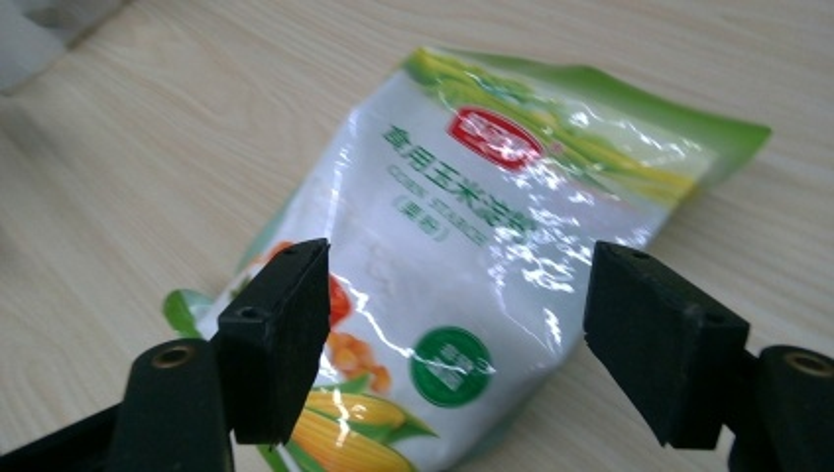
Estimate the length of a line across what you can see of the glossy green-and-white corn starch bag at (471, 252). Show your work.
Actual size ≈ 11.6 cm
Endpoints: (343, 126), (571, 351)
Apparent size = √((571 - 343)² + (351 - 126)²) = 320 px
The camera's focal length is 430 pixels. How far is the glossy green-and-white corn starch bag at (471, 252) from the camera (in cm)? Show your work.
Distance from the camera = focal length · actual size / apparent size = 430 · 11.6 / 320 = 15.6 cm
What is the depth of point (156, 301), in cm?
21.2
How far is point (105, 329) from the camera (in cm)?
21.1
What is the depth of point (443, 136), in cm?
16.7
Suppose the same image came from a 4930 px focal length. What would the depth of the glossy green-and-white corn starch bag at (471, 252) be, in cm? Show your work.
Distance from the camera = focal length · actual size / apparent size = 4930 · 11.6 / 320 = 178.7 cm
